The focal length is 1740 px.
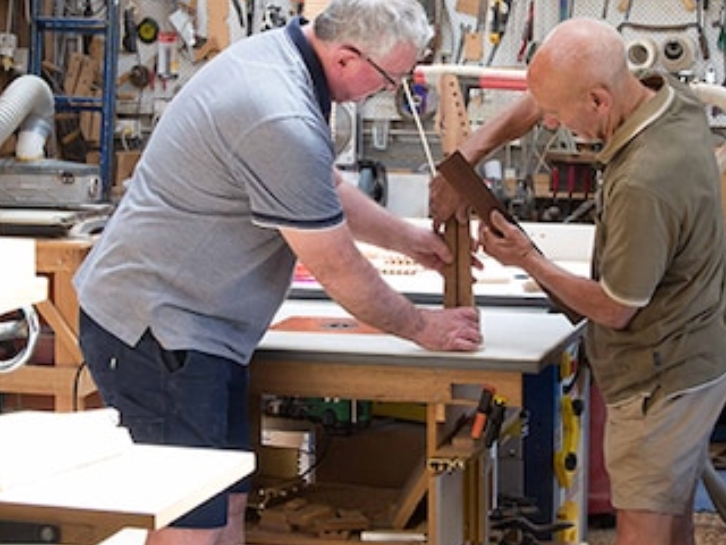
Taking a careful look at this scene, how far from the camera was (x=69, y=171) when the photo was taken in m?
6.31

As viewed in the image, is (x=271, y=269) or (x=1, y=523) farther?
(x=271, y=269)

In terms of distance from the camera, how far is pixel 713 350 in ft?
11.9

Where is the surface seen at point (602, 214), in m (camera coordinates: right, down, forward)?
(0.50, -0.12, 3.65)

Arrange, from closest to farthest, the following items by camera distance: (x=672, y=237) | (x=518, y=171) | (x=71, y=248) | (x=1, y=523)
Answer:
(x=1, y=523), (x=672, y=237), (x=71, y=248), (x=518, y=171)

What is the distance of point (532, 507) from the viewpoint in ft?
15.2

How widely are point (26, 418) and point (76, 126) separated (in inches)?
188

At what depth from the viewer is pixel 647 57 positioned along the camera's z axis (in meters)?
4.14

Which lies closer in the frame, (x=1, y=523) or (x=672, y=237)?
(x=1, y=523)

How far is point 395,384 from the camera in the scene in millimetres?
3846

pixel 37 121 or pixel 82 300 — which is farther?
pixel 37 121

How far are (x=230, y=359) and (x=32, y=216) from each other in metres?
2.70

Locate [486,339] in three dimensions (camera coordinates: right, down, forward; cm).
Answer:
(28, 15, 398)

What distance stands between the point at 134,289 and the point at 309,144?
0.47m

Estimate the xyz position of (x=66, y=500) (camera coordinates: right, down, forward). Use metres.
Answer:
(-0.45, 0.35, 2.67)

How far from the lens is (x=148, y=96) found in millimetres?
7846

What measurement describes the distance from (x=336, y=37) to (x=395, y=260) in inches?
55.4

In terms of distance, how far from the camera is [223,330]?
11.9 feet

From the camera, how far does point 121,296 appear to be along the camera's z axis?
3586mm

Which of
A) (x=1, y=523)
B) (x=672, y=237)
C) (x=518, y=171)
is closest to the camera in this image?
(x=1, y=523)

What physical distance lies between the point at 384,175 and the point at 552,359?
3.18 metres

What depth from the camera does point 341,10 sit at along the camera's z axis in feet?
11.7

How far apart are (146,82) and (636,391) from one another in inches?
180
